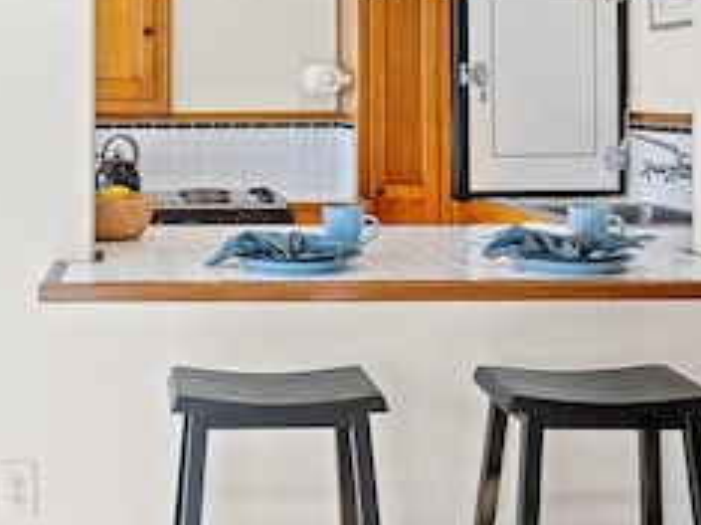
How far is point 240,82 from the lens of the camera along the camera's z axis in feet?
17.0

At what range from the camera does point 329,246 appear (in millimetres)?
2667

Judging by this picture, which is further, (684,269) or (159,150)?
(159,150)

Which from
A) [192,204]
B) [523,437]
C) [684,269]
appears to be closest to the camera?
[523,437]

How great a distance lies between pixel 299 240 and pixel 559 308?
0.56m

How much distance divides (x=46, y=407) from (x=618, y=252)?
1268mm

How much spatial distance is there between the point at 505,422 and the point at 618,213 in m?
1.82

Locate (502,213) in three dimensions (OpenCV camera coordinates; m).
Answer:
(0.54, -0.19, 4.56)

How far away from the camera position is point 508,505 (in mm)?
2724

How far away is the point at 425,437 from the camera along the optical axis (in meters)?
2.67

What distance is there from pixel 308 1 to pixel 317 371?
2991 mm

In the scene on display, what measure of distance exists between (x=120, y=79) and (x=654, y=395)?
131 inches

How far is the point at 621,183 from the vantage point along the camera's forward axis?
4726 millimetres

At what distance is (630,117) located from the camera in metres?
4.66

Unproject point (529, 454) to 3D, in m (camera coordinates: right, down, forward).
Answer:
(0.31, 0.34, 2.29)

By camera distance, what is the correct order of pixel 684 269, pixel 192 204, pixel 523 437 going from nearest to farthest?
pixel 523 437
pixel 684 269
pixel 192 204

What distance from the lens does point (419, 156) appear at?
15.8 feet

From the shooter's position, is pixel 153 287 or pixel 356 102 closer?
pixel 153 287

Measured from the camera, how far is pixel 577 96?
467 centimetres

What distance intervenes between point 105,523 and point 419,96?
2619mm

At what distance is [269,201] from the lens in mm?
4740

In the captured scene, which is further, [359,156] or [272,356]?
[359,156]

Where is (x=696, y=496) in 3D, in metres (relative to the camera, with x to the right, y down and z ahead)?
(0.61, 0.41, 2.37)
